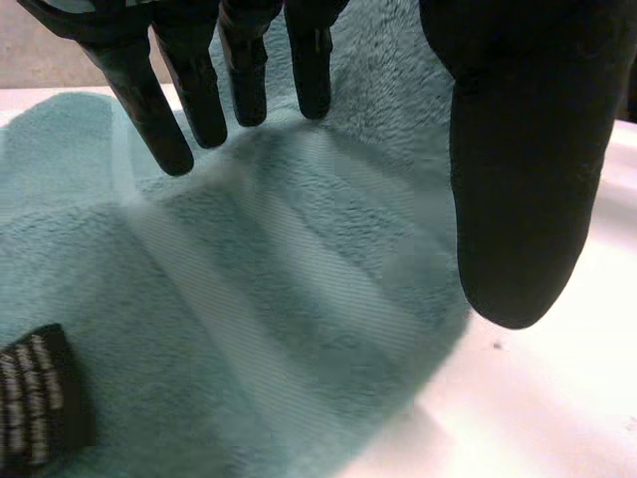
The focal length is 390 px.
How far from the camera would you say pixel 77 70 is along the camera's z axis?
0.589 metres

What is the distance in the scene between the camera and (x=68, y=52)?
57.5 centimetres

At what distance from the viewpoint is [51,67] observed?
0.572 m
